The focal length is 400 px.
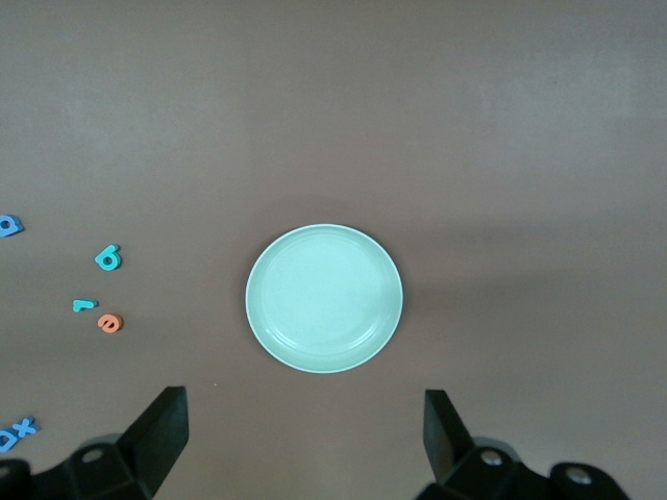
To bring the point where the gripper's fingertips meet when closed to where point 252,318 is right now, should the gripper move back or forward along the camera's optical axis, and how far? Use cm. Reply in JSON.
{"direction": "forward", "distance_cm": 34.9}

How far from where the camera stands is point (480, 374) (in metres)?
0.568

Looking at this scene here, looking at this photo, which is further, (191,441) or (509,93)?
(191,441)

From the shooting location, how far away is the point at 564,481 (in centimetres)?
9.4

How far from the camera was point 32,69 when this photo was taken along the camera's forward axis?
460 mm

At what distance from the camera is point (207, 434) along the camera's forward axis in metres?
0.571

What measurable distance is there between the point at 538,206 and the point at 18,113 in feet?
2.119

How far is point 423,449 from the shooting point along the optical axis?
0.589 m

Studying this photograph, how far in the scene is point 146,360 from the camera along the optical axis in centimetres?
54.2

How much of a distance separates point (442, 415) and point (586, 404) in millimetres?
592

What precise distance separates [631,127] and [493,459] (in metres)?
0.564

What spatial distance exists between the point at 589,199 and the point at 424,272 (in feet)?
0.769

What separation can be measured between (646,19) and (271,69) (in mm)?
451

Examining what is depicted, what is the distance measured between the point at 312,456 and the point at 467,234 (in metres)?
0.387

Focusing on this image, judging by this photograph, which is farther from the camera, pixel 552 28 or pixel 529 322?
pixel 529 322

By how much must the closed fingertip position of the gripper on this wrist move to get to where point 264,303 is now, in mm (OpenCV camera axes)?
(-82, 7, 357)

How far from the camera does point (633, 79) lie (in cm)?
49.3

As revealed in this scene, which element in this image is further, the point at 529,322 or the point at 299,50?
the point at 529,322

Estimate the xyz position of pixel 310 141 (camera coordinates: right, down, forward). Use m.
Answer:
(-0.032, -0.135, 0.491)

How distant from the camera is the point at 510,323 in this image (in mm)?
554

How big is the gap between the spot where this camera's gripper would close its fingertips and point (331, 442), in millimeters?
471

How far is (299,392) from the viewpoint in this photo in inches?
22.15

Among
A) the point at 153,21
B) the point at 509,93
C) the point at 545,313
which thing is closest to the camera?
the point at 153,21

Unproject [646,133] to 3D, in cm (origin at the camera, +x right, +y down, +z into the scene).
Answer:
(39.5, -15.0, 50.8)

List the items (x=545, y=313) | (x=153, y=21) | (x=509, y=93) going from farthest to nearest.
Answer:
(x=545, y=313), (x=509, y=93), (x=153, y=21)

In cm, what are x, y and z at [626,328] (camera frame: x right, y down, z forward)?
(41.0, 10.9, 56.4)

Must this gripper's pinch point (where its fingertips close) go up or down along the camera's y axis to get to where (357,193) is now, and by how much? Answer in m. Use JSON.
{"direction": "up", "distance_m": 0.133}
